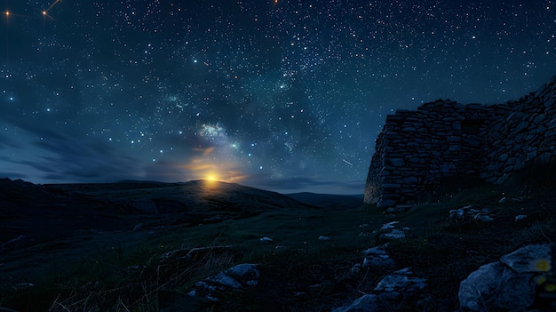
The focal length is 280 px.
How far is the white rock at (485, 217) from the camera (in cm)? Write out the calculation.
Opposite edges: (473, 217), (494, 219)
Real size ≈ 36.3 cm
Size in the image = √((494 - 473)² + (219 - 217)²) = 21 px
Depth = focal length × real size / size in the image = 280 × 36.3 / 21 = 484.0 cm
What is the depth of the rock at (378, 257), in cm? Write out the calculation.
Opposite edges: (362, 262), (394, 262)
Real size ≈ 36.7 cm
Size in the image = 394 - 362 = 32 px
Depth = focal length × real size / size in the image = 280 × 36.7 / 32 = 321.1 cm
